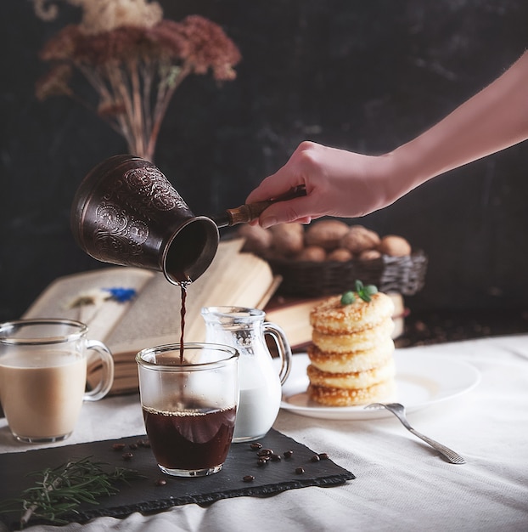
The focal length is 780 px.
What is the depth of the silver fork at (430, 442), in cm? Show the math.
Edges: (372, 403), (465, 462)
Real size: about 21.2 cm
Apparent size = sqrt((465 - 372)^2 + (462 - 403)^2) = 110 px
Depth = focal length * real size / apparent size = 780 * 21.2 / 110 = 150.3 cm
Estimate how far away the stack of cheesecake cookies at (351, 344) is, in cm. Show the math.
Edges: (361, 283), (361, 405)
Real size: about 27.8 cm
Apparent size = 405 - 283 = 122 px
Depth = focal length * real size / apparent size = 780 * 27.8 / 122 = 177.7 cm
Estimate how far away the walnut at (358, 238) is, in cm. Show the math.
Edges: (346, 232), (376, 249)
Real size: about 11.6 cm
Apparent size = sqrt((376 - 346)^2 + (249 - 232)^2) = 34 px
Depth = focal length * real size / apparent size = 780 * 11.6 / 34 = 266.1 cm
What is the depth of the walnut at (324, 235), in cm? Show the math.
Edges: (305, 232), (347, 232)
Real size: about 14.3 cm
Apparent size = 347 - 305 = 42 px
Depth = focal length * real size / apparent size = 780 * 14.3 / 42 = 265.6 cm
